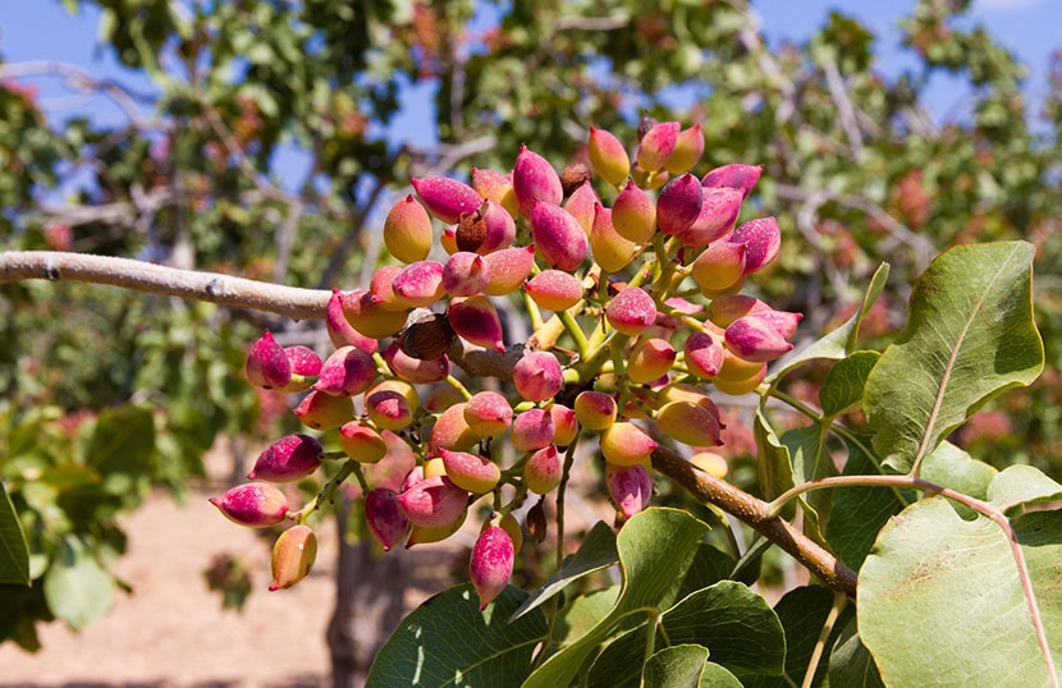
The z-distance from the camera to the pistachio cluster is 15.4 inches.
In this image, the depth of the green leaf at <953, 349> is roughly 14.5 inches.
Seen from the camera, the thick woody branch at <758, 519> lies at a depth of 14.2 inches.
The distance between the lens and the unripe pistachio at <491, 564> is 14.1 inches.
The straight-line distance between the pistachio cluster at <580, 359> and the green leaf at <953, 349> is 3.9 inches.
